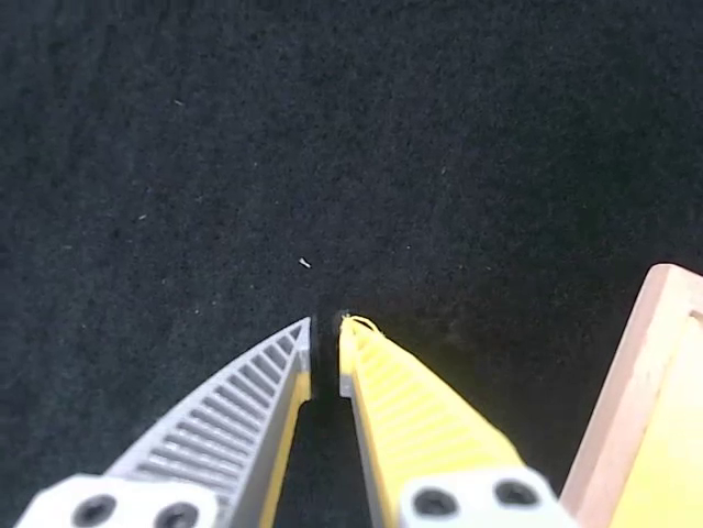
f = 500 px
1. depth of the surface at [57, 125]
(A) 6.2 cm
(B) 13.4 cm
(B)
2. the depth at the surface at [270, 310]?
(A) 7.8 cm
(B) 13.5 cm
(C) 23.4 cm
(B)
3. farther from camera: the surface at [281, 370] or the surface at [314, 507]?
(A) the surface at [281, 370]
(B) the surface at [314, 507]
(B)
4. Which of the two, the surface at [604, 386] or the surface at [231, 435], is further from the camera?
(A) the surface at [604, 386]
(B) the surface at [231, 435]
(A)
5. The surface at [193, 353] is how far from the camera?
(A) 13.4 cm
(B) 6.1 cm
(A)
